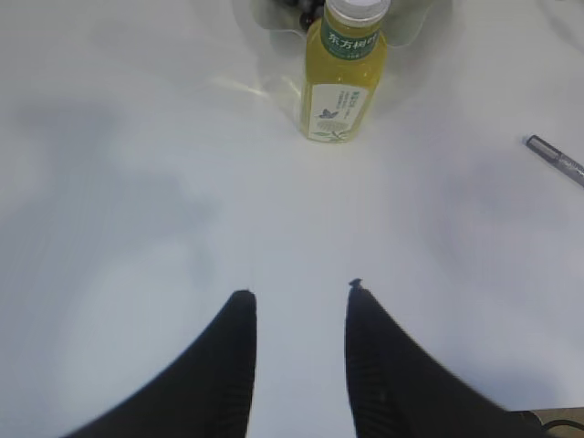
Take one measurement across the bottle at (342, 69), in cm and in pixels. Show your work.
True span: about 5.7 cm
Edges: (306, 67), (381, 73)
Apparent span = sqrt((381 - 306)^2 + (73 - 67)^2) = 75 px
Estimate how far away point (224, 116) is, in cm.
46.9
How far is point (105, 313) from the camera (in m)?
0.421
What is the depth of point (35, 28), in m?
0.486
